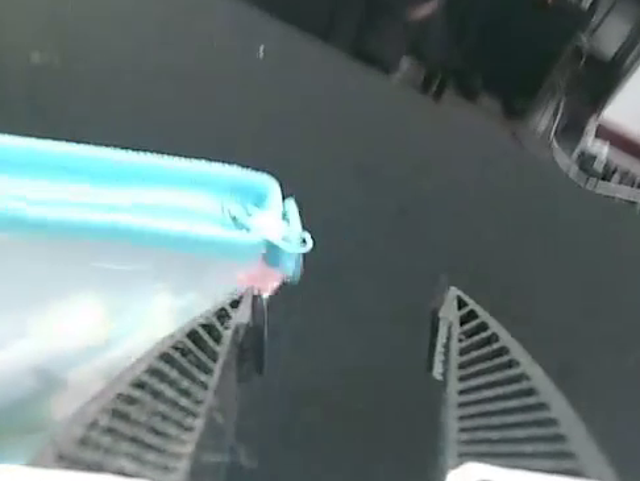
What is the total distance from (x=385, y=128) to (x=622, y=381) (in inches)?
9.99

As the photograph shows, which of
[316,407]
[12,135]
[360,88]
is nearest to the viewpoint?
[316,407]

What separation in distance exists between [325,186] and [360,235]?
0.05 meters

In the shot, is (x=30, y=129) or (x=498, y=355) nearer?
(x=498, y=355)

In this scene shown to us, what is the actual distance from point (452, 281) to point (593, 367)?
0.10 metres

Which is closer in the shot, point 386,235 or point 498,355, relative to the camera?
point 498,355

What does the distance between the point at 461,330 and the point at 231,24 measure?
49.0 centimetres

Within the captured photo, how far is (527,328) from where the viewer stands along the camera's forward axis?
0.41 m

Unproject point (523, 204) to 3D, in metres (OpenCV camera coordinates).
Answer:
(0.162, -0.028, 0.477)

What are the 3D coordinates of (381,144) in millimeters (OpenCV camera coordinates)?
(50, -79, 488)

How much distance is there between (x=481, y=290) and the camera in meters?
0.42

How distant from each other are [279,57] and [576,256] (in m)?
0.30

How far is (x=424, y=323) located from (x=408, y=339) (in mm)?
17

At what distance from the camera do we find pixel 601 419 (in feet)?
1.25

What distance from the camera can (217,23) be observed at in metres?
0.54

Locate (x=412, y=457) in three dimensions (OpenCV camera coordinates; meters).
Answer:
(0.052, 0.121, 0.345)

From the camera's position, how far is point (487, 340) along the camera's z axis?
115 millimetres

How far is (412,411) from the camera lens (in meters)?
0.36

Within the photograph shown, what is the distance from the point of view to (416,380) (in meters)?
0.37

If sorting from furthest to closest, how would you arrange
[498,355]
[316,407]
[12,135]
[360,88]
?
1. [360,88]
2. [12,135]
3. [316,407]
4. [498,355]

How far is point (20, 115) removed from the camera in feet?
1.43

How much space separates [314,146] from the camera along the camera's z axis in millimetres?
472

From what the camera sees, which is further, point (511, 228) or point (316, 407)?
point (511, 228)
